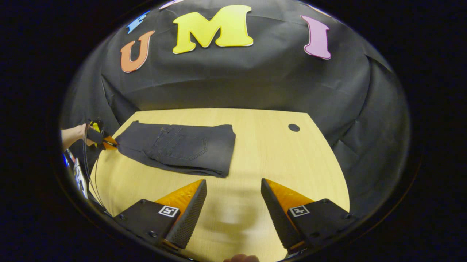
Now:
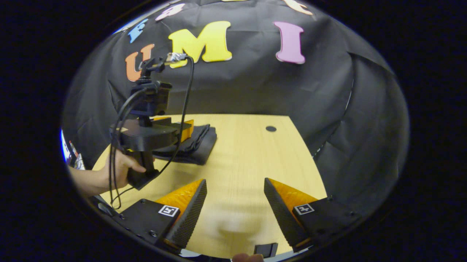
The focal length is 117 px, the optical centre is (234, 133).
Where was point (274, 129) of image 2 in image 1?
[298, 129]
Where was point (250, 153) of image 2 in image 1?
[279, 158]
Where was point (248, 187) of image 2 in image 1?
hidden
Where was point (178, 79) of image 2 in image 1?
[183, 67]
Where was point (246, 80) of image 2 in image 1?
[268, 71]
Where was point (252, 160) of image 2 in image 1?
[283, 167]
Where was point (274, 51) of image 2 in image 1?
[302, 43]
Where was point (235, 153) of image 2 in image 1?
[263, 158]
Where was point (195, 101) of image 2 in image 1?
[204, 93]
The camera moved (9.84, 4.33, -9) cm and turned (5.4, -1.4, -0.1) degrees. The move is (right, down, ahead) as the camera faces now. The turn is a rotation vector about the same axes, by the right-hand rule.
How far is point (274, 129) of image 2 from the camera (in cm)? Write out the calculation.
Same point in image 1: (298, 129)
Lens distortion: too large to triangulate
Depth ≈ 55.3 cm
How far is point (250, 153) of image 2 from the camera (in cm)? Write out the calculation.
Same point in image 1: (279, 158)
Lens distortion: too large to triangulate
Depth ≈ 43.6 cm
